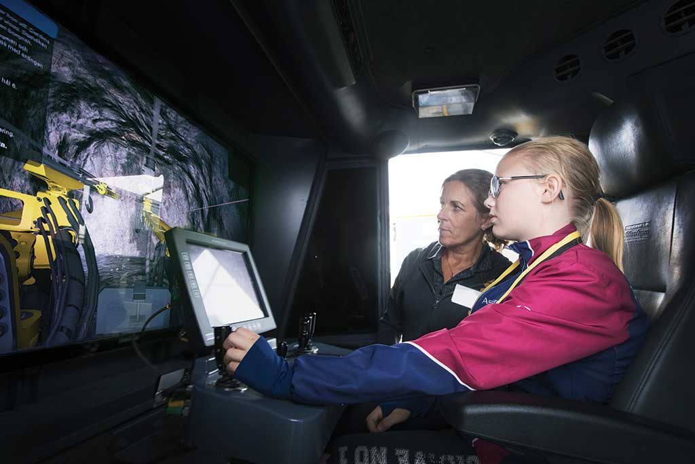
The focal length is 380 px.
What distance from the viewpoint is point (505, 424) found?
0.68 meters

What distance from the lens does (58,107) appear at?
1146mm

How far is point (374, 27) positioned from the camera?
67.0 inches

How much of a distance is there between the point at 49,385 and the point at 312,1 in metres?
1.50

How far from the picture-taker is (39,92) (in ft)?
3.58

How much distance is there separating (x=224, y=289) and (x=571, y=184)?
1.11m

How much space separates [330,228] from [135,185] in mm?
1400

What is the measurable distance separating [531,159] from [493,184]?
119mm

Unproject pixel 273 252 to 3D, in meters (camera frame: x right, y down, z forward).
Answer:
(-0.50, 0.14, 2.58)

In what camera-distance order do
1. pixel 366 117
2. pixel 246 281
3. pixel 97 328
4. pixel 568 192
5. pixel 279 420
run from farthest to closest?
1. pixel 366 117
2. pixel 246 281
3. pixel 97 328
4. pixel 568 192
5. pixel 279 420

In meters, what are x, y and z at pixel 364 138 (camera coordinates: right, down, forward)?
(0.11, -0.60, 2.45)

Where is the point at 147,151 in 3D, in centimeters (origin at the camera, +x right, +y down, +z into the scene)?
(-80, -32, 153)

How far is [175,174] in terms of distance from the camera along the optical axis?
67.5 inches

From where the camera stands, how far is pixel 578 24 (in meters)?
1.66

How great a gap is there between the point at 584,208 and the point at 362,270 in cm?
168

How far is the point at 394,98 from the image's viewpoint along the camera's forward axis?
2.25 meters

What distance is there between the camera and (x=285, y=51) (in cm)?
165

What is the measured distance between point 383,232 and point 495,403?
1.96 metres

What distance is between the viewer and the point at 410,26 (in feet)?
5.55

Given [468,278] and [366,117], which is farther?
[366,117]

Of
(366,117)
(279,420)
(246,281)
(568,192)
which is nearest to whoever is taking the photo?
(279,420)

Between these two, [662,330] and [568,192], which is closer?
[662,330]
